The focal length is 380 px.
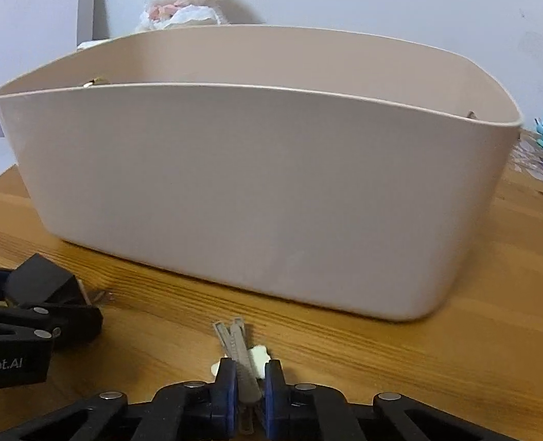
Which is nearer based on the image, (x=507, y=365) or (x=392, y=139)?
(x=392, y=139)

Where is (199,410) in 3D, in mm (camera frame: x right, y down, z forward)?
(-18, 48, 87)

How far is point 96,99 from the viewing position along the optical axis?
0.468ft

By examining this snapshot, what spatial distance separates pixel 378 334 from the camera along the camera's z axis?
18.6 cm

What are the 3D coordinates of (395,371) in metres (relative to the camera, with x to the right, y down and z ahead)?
(0.060, 0.071, 0.168)

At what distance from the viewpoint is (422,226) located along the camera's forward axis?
14.1 centimetres

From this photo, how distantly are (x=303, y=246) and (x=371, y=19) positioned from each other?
0.477 metres

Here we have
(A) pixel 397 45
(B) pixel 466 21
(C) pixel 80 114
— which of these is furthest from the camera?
(B) pixel 466 21

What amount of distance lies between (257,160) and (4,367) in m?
0.116

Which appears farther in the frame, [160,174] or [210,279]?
[210,279]

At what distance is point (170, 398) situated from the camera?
0.082 meters

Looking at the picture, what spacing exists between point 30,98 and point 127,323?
0.129 metres

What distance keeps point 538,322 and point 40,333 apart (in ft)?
0.859

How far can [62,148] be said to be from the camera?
0.556 feet

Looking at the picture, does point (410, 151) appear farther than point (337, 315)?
No

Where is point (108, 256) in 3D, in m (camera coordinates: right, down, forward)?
(-0.106, 0.021, 0.235)

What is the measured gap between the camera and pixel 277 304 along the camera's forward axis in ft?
0.666

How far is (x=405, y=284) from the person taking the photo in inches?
6.42

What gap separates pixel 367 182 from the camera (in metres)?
0.135

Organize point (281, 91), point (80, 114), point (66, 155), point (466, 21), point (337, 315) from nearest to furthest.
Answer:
point (281, 91)
point (80, 114)
point (66, 155)
point (337, 315)
point (466, 21)

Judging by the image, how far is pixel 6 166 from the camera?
74.0 cm

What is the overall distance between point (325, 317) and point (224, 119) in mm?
116

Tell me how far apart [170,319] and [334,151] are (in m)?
0.124
